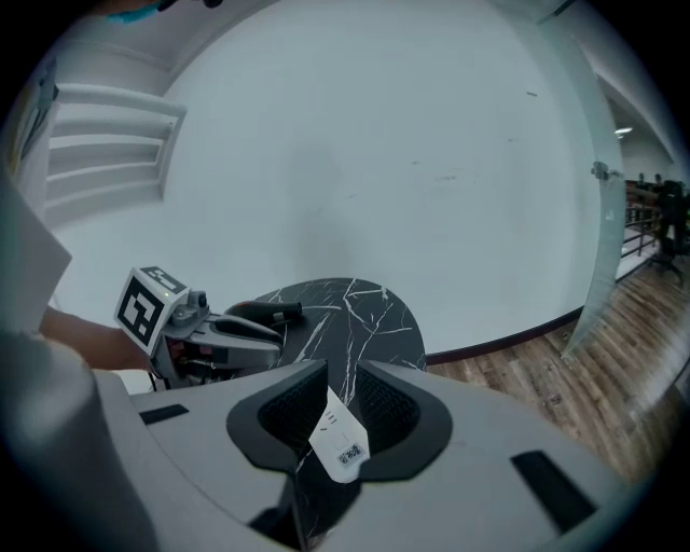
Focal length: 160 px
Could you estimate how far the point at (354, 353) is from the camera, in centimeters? It's about 25.6 centimeters away.
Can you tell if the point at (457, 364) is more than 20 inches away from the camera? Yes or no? Yes
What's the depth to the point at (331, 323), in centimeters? That's 34.5 centimeters.
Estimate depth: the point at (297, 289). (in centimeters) The point at (297, 289) sits about 57.5 centimeters away.
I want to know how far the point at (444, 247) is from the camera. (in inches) Maybe 23.1 inches.
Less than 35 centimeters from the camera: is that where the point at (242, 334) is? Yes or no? Yes
